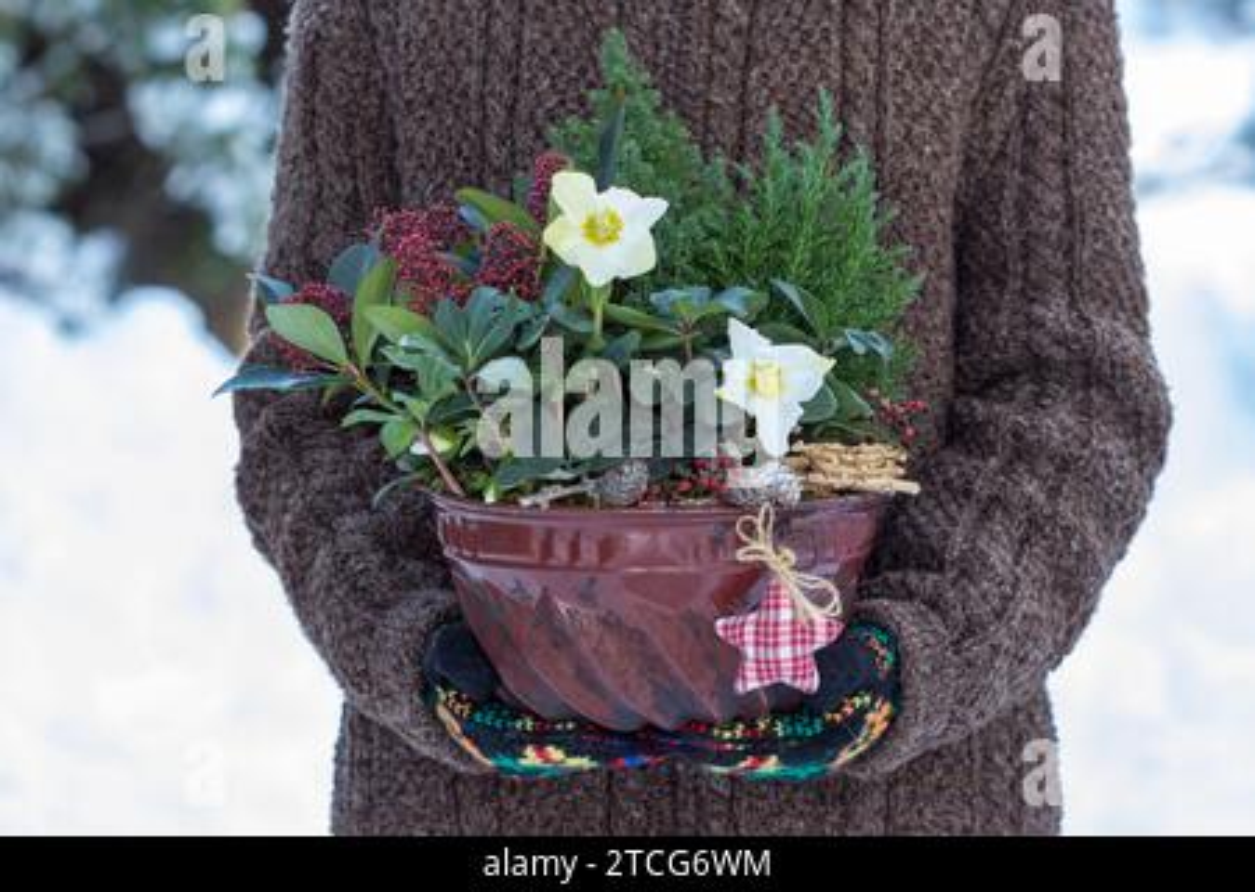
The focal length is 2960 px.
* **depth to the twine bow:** 150 centimeters.
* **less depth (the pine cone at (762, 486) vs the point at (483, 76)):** The pine cone at (762, 486).
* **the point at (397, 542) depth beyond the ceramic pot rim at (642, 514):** 29 centimeters.
